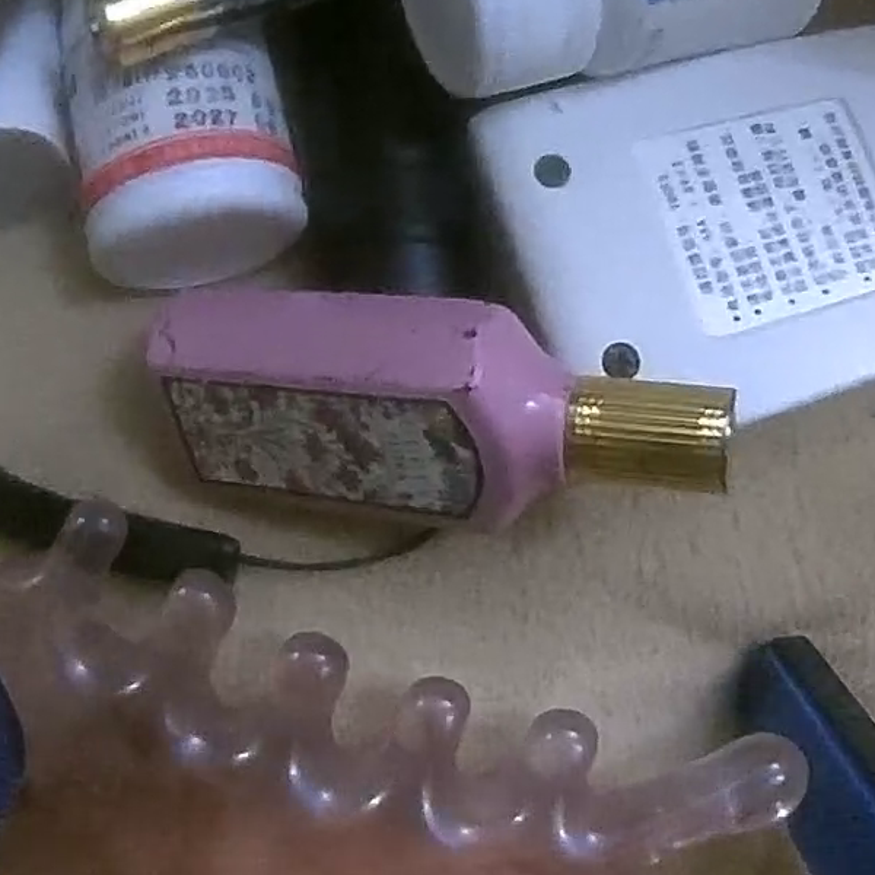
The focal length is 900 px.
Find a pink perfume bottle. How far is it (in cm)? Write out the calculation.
Pixel: (393, 403)
Endpoints: (148, 363), (726, 453)
Apparent span = sqrt((726 - 148)^2 + (453 - 363)^2) = 585 px
True span: about 6.1 cm
Depth = focal length * true span / apparent span = 900 * 6.1 / 585 = 9.4 cm
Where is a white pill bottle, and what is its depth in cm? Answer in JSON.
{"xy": [183, 146], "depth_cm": 9.7}
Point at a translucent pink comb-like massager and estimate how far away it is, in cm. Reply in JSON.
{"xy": [174, 804], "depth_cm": 9.6}
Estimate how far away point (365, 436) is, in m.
0.093
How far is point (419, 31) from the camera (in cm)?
10.1
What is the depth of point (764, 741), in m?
0.088
